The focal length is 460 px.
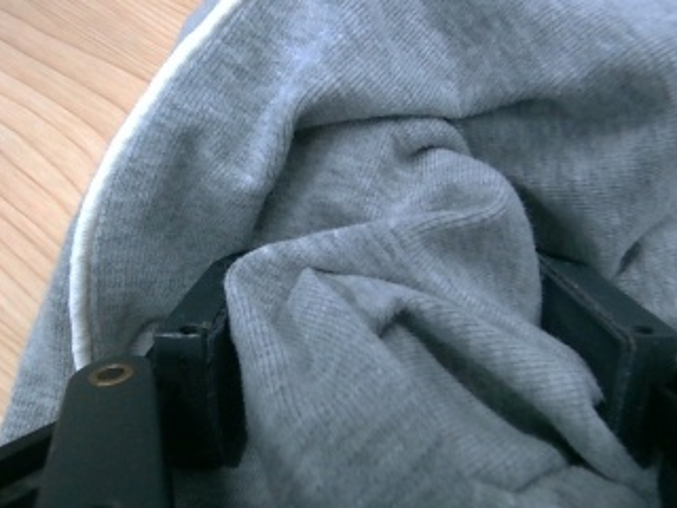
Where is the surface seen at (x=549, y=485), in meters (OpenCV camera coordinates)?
(0.030, 0.033, 0.064)

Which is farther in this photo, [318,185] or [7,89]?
[7,89]

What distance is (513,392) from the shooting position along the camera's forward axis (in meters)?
0.071

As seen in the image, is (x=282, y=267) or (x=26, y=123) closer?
(x=282, y=267)

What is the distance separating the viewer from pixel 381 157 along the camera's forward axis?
8.7cm

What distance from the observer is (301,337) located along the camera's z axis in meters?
0.071

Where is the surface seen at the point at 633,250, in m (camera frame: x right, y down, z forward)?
(0.060, -0.001, 0.091)

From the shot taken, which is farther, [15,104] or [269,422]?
[15,104]

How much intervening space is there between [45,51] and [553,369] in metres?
0.206

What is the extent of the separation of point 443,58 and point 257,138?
0.126 ft

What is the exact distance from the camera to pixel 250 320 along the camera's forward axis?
0.242 feet

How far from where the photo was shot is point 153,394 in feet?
0.204

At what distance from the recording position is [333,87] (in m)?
0.084

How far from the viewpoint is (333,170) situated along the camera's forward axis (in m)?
0.089

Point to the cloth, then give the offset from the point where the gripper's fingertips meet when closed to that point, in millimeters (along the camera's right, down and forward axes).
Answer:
[405,350], offset (-2, 9, -38)

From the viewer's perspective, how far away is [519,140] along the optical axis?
0.288 feet

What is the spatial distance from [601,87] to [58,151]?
16.3 cm

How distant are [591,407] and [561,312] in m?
0.019
